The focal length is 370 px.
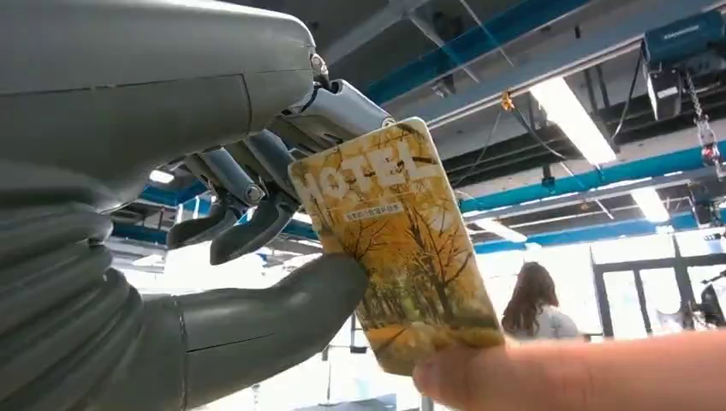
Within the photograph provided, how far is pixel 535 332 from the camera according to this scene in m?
1.738

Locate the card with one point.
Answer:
(402, 248)
